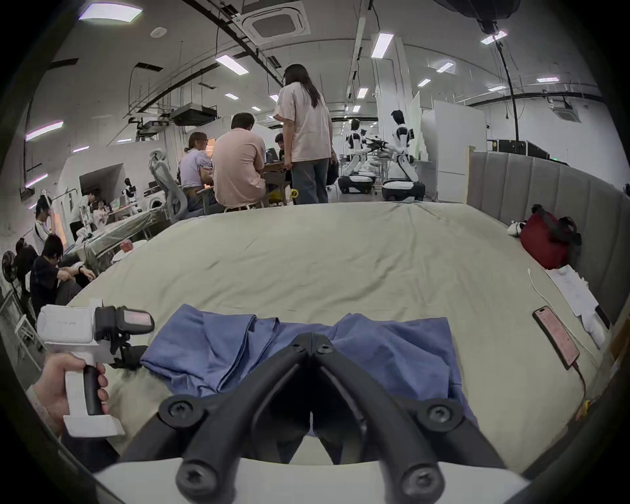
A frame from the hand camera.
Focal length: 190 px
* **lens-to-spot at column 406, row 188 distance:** 2.54 m.
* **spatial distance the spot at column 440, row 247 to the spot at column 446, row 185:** 2.87 m.
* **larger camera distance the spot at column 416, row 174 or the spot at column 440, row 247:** The spot at column 416, row 174.
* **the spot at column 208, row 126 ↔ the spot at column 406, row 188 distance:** 6.84 m.
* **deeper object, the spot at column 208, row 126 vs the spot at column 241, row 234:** The spot at column 208, row 126.
